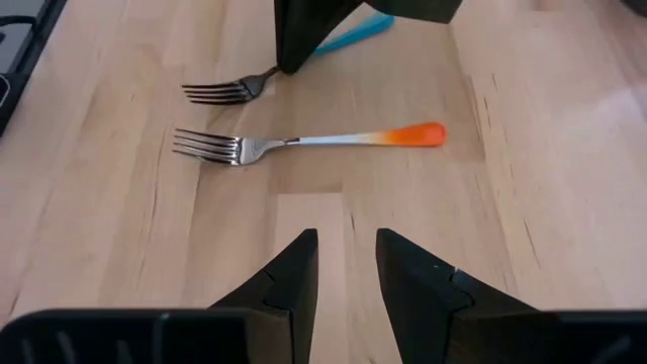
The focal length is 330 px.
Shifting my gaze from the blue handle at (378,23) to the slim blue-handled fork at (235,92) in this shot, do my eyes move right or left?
Left
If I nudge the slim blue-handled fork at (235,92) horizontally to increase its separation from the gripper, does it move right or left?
Left
